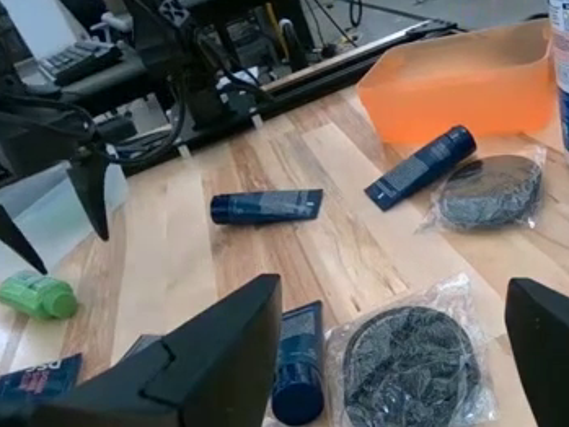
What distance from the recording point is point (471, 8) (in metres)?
3.600

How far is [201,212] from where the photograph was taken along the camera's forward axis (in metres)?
0.574

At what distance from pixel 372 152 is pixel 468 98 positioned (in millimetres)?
116

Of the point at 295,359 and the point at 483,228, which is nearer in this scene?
the point at 295,359

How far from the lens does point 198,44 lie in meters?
0.694

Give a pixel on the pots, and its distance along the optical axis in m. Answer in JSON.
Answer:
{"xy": [410, 360], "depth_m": 0.289}

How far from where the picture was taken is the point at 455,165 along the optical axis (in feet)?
1.498

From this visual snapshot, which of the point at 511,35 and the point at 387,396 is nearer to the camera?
the point at 387,396

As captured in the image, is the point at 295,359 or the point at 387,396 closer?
the point at 387,396

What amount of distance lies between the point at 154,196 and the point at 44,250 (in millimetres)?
133

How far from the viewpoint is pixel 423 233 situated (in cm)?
39.9

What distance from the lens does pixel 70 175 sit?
1.593 feet

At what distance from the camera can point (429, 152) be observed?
0.455 m

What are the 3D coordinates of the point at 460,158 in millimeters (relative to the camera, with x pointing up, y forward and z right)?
(48, 454, 156)

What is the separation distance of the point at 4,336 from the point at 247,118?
1.307 ft

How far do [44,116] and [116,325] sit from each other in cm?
17.2

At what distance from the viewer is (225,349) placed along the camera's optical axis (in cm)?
7.5

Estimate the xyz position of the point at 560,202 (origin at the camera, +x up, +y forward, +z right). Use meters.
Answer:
(0.008, 0.369, 0.202)
